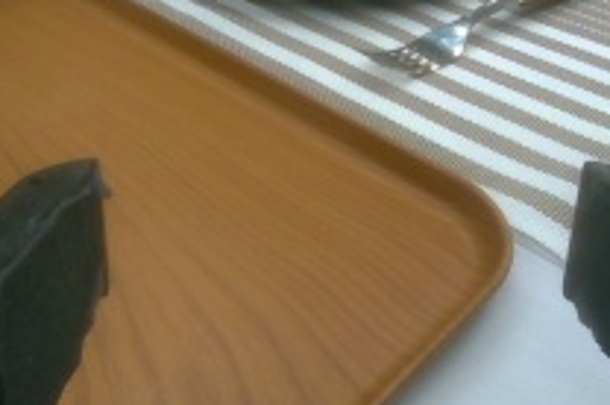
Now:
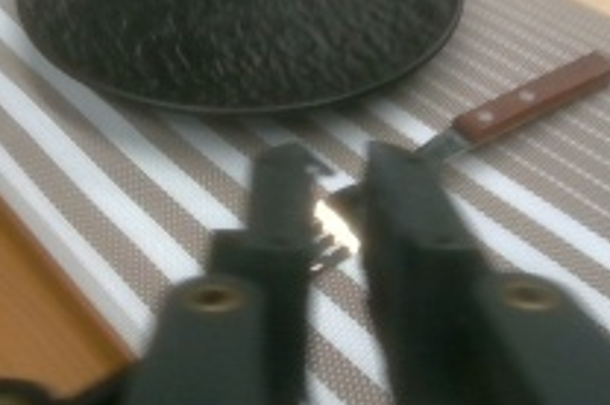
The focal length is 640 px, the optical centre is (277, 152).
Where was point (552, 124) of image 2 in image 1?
[582, 0]
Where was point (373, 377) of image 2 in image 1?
[471, 119]
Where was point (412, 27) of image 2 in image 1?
out of view
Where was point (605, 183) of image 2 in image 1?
out of view
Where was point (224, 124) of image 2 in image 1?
[333, 7]
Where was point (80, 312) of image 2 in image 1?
[258, 87]
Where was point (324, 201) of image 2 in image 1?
[416, 40]
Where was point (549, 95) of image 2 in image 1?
out of view
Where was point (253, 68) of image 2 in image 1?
out of view
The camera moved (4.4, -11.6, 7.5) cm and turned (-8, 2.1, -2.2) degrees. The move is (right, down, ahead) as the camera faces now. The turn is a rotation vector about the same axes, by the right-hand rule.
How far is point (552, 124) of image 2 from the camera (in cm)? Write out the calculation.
Same point in image 1: (582, 0)
Lens distortion: small
With the camera's turn undone = (582, 0) rotated by (8, -2.1, 2.2) degrees = (573, -83)
Disparity in y = -83 - 124 = -207 px
Pixels from centre = -83 - 152 = -235 px
Depth = (focal length * move down - pixels from centre * move ahead) / disparity = (640 * (-11.6) - (-235) * 7.5) / (-207) = (-7424 - (-1762.5)) / (-207) = -5661.5 / (-207) = 27.4 cm
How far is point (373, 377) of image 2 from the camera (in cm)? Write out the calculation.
Same point in image 1: (471, 119)
Lens distortion: small
With the camera's turn undone = (471, 119) rotated by (8, -2.1, 2.2) degrees = (451, 36)
Disparity in y = 36 - 377 = -341 px
Pixels from centre = 36 - 152 = -116 px
Depth = (focal length * move down - pixels from centre * move ahead) / disparity = (640 * (-11.6) - (-116) * 7.5) / (-341) = (-7424 - (-870)) / (-341) = -6554 / (-341) = 19.2 cm
